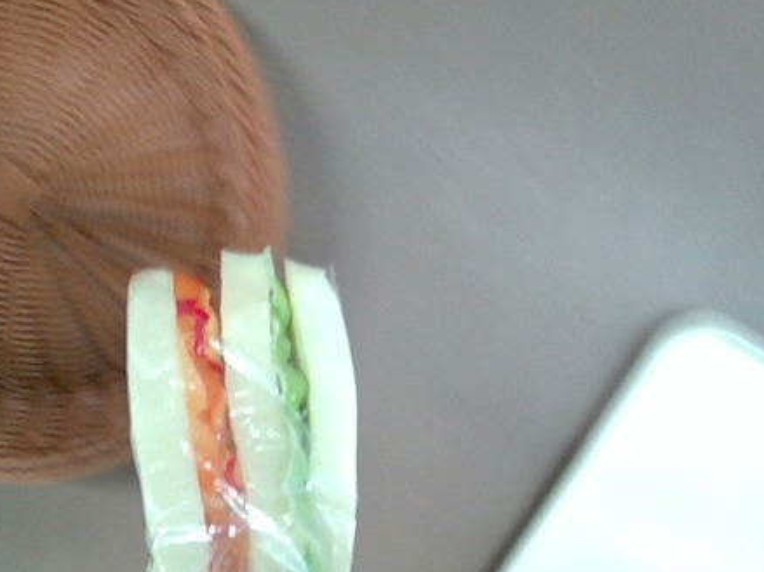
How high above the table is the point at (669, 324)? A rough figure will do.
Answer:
around 0 cm
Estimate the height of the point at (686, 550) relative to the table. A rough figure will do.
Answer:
around 0 cm
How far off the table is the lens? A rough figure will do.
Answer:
around 39 cm
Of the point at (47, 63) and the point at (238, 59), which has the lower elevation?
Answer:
the point at (47, 63)
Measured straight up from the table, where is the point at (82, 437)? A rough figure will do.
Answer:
around 4 cm
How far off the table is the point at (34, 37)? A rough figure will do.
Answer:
around 2 cm
